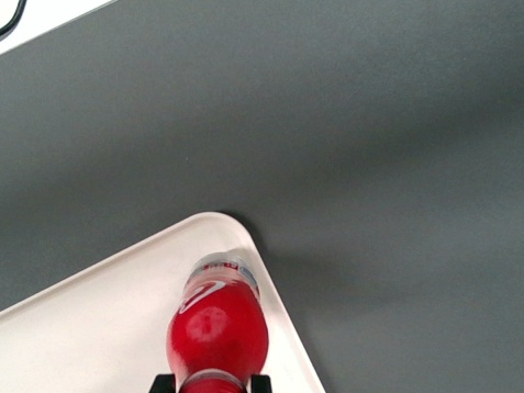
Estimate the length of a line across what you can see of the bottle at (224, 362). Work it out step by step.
Actual span: about 4.2 cm
Edge pixels: (168, 362), (264, 362)
Span in the image = 264 - 168 = 96 px
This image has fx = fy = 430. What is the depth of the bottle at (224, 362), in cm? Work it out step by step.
Depth = focal length * actual span / span in the image = 430 * 4.2 / 96 = 18.8 cm
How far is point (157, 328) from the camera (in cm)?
33.5
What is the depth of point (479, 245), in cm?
31.6
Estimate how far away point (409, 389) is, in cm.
32.8
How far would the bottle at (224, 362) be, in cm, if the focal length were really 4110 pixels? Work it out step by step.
Depth = focal length * actual span / span in the image = 4110 * 4.2 / 96 = 179.8 cm
